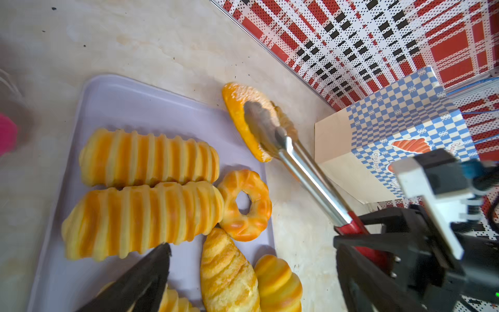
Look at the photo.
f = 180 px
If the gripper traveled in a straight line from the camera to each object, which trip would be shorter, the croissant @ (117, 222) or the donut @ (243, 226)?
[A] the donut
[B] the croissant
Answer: [B]
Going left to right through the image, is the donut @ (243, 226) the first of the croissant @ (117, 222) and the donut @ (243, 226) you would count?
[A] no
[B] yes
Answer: [A]
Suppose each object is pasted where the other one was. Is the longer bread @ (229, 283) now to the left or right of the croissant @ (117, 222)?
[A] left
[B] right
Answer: [A]
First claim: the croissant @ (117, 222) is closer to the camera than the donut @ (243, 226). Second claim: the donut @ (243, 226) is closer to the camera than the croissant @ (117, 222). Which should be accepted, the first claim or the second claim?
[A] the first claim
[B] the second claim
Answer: [A]
